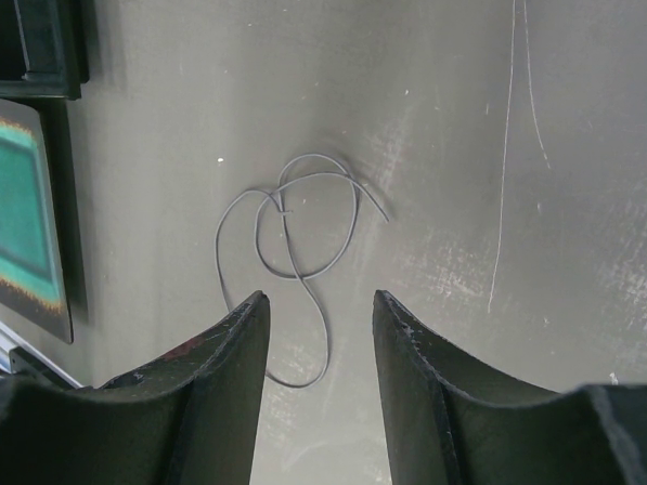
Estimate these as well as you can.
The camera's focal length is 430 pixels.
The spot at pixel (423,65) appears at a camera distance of 188 millimetres.
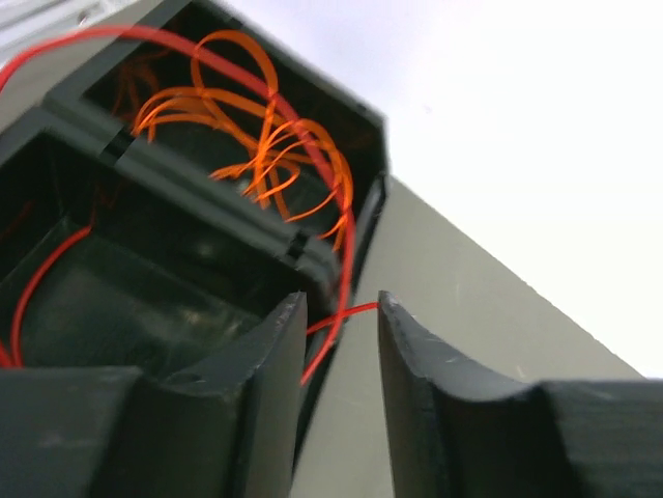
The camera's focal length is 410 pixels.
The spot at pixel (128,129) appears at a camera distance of 181 millimetres.
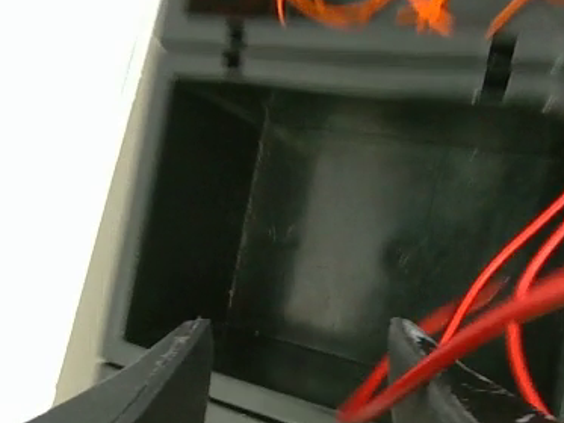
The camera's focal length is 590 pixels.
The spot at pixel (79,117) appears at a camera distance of 383 millimetres.
